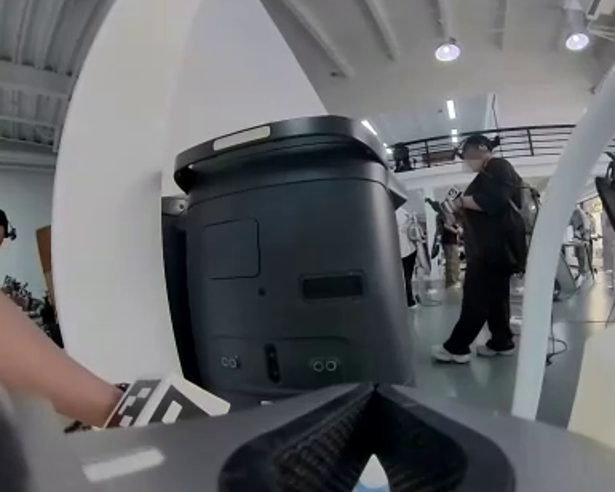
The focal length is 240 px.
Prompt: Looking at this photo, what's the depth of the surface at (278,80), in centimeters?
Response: 239.0

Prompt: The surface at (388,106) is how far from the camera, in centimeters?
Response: 528.2

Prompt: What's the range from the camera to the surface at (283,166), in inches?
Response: 19.8

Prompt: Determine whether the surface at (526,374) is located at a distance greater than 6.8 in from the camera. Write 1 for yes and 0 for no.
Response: 0

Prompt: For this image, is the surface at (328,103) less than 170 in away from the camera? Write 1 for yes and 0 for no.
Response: 0

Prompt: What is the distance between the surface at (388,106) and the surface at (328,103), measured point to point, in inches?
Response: 62.9

